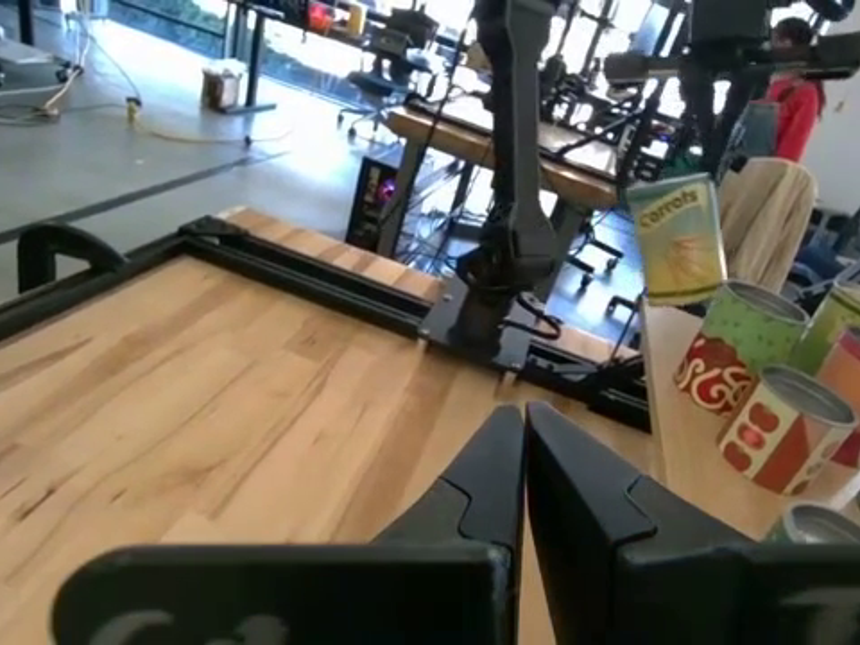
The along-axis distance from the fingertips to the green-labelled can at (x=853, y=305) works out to 12.8 inches.
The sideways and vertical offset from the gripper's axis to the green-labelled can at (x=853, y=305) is 11.1 inches to the right and 3.1 inches down.
